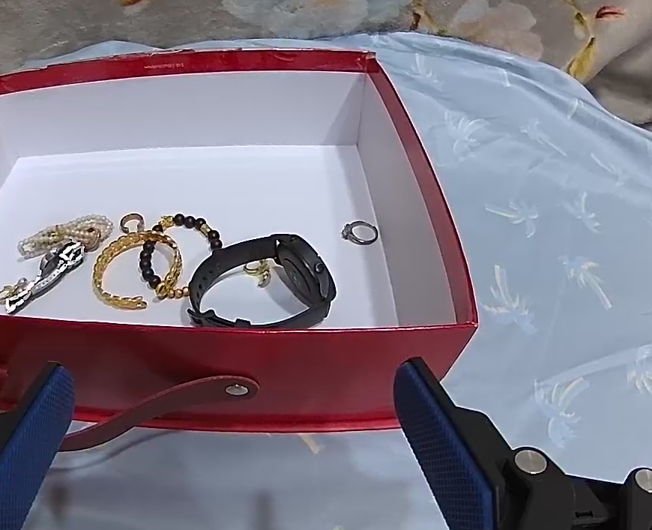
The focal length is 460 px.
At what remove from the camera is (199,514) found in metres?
0.196

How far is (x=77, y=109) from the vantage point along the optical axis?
331mm

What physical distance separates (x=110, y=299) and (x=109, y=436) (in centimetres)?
11.2

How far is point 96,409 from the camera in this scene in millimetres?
216

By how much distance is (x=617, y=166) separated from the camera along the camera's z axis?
1.396 feet

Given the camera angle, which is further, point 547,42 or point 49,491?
point 547,42

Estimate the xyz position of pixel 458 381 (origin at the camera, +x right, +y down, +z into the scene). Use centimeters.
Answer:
(8.0, 6.8, 26.3)

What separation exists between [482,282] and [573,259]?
9.8cm

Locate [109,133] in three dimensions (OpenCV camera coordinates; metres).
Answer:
(-0.182, -0.114, 0.355)

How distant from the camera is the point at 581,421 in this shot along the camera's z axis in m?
0.248

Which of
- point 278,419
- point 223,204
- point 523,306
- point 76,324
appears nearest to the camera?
point 76,324

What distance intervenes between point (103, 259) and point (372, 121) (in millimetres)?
222

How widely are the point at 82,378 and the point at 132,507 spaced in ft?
0.232

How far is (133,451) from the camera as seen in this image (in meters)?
0.212

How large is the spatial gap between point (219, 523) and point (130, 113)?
1.025 ft

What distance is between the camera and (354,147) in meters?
0.394

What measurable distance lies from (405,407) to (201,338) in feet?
0.288

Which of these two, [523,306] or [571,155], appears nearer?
[523,306]

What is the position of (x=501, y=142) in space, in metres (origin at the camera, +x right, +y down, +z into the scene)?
(0.168, -0.110, 0.404)

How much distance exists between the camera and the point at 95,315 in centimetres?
26.2

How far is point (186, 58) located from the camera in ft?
1.038

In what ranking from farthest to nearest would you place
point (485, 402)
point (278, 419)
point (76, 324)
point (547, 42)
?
point (547, 42) → point (485, 402) → point (278, 419) → point (76, 324)

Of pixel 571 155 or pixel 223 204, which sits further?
pixel 571 155
